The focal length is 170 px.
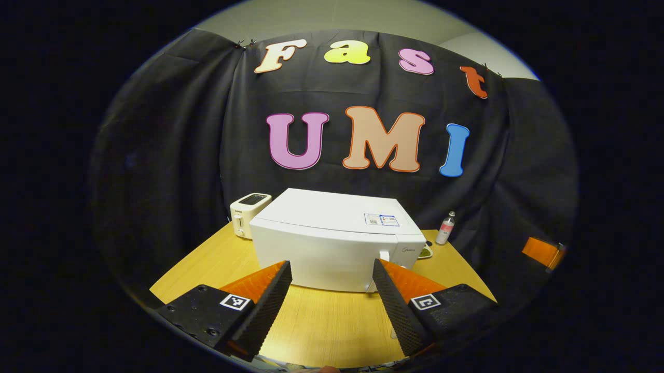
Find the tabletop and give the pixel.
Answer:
(332,321)

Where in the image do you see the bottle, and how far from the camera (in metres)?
[445, 227], 0.552 metres

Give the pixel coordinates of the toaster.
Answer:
(248, 213)

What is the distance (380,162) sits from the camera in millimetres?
674

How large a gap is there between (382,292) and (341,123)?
689mm

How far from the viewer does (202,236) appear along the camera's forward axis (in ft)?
2.173

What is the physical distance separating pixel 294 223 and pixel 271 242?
73mm

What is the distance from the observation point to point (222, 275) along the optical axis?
0.357 meters

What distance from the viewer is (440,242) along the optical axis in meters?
0.571

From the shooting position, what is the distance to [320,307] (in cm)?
31.6

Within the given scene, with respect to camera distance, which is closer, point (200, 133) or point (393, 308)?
point (393, 308)

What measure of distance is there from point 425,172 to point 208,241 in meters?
0.977

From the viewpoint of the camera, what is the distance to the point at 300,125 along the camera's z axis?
686 millimetres

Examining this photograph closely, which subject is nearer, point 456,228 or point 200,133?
point 200,133

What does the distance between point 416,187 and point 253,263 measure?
740 mm

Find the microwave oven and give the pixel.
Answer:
(332, 243)

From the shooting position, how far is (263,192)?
78.9 centimetres

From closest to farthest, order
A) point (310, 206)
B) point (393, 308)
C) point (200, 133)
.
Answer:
point (393, 308) → point (310, 206) → point (200, 133)

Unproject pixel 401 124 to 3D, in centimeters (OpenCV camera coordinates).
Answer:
(29.3, -31.9, 61.2)

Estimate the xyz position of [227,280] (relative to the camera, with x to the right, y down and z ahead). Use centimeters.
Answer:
(-31.0, 30.2, 34.7)

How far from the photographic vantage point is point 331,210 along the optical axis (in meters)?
0.409
